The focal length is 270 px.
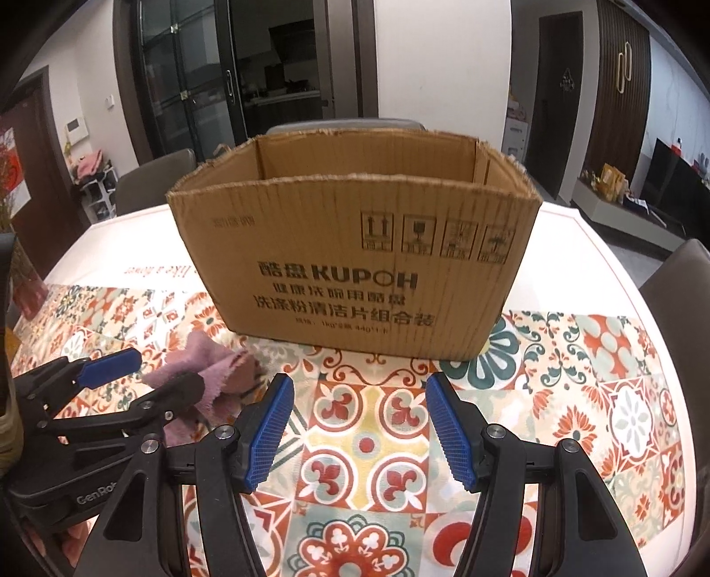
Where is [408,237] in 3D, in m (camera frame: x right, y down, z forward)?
(0.025, -0.035, 0.137)

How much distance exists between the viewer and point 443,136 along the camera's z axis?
0.209 m

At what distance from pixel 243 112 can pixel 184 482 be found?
1.612m

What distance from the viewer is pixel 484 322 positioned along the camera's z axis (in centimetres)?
17.4

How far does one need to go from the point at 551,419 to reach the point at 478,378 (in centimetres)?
8.0

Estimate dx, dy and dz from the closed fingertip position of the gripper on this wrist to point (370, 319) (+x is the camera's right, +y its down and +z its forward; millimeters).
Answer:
(7, -27, 63)

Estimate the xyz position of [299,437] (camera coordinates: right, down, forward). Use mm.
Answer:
(-45, 99, 185)

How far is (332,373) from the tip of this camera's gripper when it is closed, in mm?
98

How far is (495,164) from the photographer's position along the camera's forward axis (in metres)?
0.173

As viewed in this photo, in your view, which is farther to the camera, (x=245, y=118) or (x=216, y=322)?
(x=245, y=118)

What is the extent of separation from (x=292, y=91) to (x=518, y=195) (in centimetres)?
361.5

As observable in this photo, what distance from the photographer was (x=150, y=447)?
0.197 ft

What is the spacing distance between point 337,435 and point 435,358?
9.9 cm

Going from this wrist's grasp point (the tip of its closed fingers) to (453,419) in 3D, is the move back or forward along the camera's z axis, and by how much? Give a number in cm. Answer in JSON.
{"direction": "back", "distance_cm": 4.2}

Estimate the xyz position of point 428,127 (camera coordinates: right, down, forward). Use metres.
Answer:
(0.313, -0.806, 1.018)

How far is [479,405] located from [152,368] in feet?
1.044

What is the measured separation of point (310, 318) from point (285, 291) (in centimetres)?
3.0

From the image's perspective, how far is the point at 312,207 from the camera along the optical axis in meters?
0.134

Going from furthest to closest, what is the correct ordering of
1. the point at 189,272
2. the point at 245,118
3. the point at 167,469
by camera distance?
the point at 245,118, the point at 189,272, the point at 167,469

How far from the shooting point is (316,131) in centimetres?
22.5

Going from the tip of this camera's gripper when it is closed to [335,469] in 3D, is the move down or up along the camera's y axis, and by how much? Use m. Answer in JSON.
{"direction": "down", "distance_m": 0.079}

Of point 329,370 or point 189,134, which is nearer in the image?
point 329,370

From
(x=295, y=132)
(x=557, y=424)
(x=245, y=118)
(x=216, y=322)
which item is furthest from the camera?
(x=245, y=118)

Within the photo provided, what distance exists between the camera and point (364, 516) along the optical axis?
144mm

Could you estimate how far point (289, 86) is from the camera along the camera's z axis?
2.542 metres

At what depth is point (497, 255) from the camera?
13.3 centimetres
